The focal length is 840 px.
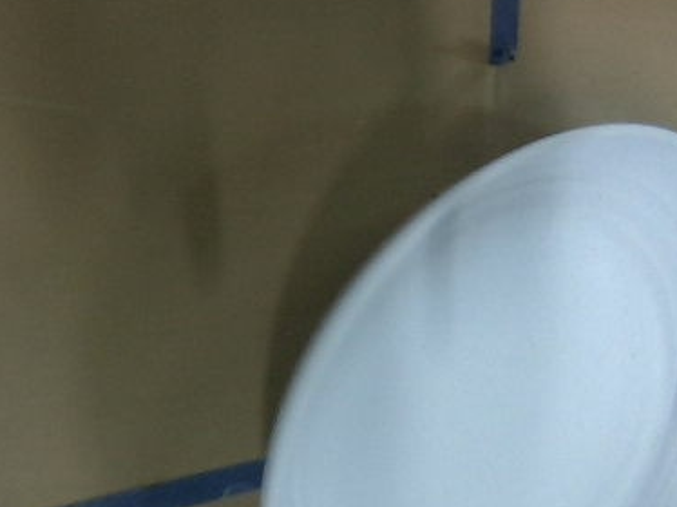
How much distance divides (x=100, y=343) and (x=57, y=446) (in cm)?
3.0

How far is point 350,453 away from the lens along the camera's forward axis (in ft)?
0.807

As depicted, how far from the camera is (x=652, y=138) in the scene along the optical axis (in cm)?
24.8

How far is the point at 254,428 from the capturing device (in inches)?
9.39

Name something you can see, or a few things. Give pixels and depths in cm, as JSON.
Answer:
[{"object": "plate", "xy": [527, 417], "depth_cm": 28.1}]

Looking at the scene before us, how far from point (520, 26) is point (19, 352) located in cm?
16.4

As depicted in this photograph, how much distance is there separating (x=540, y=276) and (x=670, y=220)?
0.158 ft

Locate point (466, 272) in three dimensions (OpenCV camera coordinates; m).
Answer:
(0.038, 0.006, 0.252)

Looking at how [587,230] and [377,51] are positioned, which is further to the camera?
[587,230]

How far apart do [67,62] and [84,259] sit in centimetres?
4.7

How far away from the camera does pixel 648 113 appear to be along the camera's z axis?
0.913ft

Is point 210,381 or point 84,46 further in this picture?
point 210,381

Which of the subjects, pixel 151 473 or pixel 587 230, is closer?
pixel 151 473

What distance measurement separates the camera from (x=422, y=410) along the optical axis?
0.844 feet

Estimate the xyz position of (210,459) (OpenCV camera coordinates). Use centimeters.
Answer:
(-3.6, 5.8, 23.5)

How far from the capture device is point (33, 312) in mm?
204

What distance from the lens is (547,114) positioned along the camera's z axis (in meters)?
0.259

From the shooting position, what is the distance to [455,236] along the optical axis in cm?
24.6
